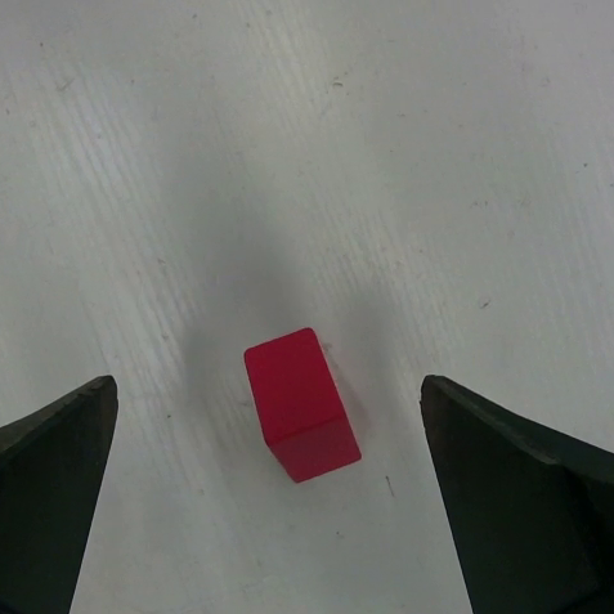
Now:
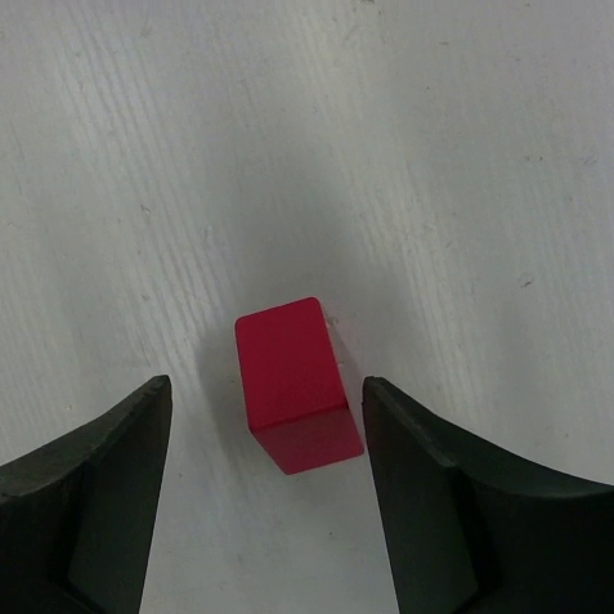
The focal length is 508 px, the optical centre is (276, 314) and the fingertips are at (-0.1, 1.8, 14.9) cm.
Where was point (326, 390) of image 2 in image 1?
[327, 404]
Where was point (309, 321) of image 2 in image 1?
[307, 347]
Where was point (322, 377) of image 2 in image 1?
[322, 393]
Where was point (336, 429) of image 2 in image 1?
[337, 437]
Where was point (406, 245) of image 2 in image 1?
[383, 279]
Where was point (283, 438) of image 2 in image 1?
[293, 449]
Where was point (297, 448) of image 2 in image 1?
[305, 457]
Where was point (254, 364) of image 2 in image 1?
[264, 388]
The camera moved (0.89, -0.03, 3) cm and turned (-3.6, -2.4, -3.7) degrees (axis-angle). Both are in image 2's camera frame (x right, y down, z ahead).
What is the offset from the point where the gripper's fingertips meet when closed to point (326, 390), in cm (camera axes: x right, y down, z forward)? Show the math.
Match in image 1: (327, 404)
Lens distortion: small
Corrected for the turn = (327, 404) rotated by (3.6, 2.4, 3.7) degrees = (343, 376)
Parallax in x = 343 - 326 = 17 px
Pixels from centre = 343 - 276 = 67 px
Depth = (focal length * move right - pixels from centre * move ahead) / parallax = (508 * 0.89 - 67 * 3) / 17 = (452.12 - 201) / 17 = 251.12 / 17 = 14.8 cm
Right of the camera = (x - centre x) * depth / focal length = (326 - 276) * 14.8 / 508 = 1.5 cm
Down from the camera = (y - centre y) * depth / focal length = (390 - 314) * 14.8 / 508 = 2.2 cm
From the fingertips = (right, down, depth) - fingertips = (1.5, 2.2, 14.8) - (-0.1, 1.8, 14.9) = (1.6, 0.4, -0.1) cm
Between the fingers? yes
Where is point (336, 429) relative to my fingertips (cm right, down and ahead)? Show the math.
Match in image 1: (337, 437)
Lens distortion: small
Corrected for the turn = (337, 437) rotated by (3.6, 2.4, 3.7) degrees = (351, 409)
Parallax in y = 409 - 429 = -20 px
Pixels from centre = 409 - 314 = 95 px
Depth = (focal length * move down - pixels from centre * move ahead) / parallax = (508 * (-0.03) - 95 * 3) / (-20) = (-15.24 - 285) / (-20) = -300.24 / (-20) = 15.0 cm
Right of the camera = (x - centre x) * depth / focal length = (336 - 276) * 15.0 / 508 = 1.8 cm
Down from the camera = (y - centre y) * depth / focal length = (429 - 314) * 15.0 / 508 = 3.4 cm
From the fingertips = (right, down, depth) - fingertips = (1.8, 3.4, 15.0) - (-0.1, 1.8, 14.9) = (1.9, 1.6, 0.1) cm
Between the fingers? maybe
